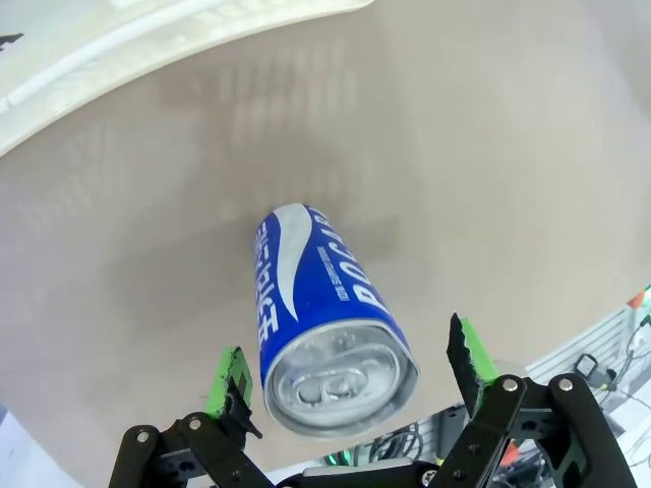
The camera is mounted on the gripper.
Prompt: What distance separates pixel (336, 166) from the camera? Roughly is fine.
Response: Close to 22 centimeters.

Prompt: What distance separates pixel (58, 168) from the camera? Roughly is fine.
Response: Close to 18 centimeters.

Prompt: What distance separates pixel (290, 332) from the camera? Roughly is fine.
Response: Close to 11 centimeters.

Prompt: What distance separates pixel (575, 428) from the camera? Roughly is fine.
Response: Close to 8 centimeters.

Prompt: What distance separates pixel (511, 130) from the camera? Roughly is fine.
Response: Close to 24 centimeters.

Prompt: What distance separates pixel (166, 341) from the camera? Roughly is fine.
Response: Close to 24 centimeters.

